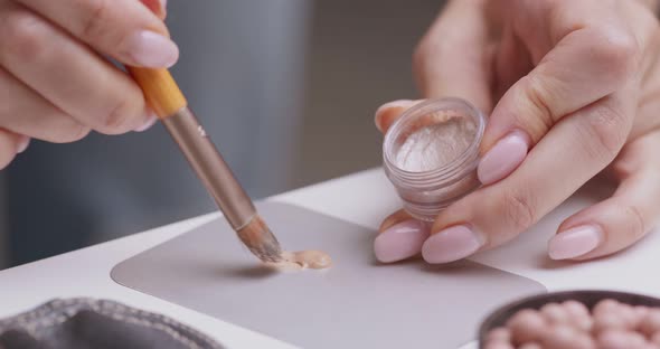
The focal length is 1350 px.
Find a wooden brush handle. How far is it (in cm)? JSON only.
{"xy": [159, 91], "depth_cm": 35.9}
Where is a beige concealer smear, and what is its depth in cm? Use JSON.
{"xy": [303, 261], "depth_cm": 38.4}
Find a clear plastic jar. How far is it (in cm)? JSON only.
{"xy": [434, 154], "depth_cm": 38.9}
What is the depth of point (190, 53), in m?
0.506
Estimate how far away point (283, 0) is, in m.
0.529
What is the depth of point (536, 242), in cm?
40.2
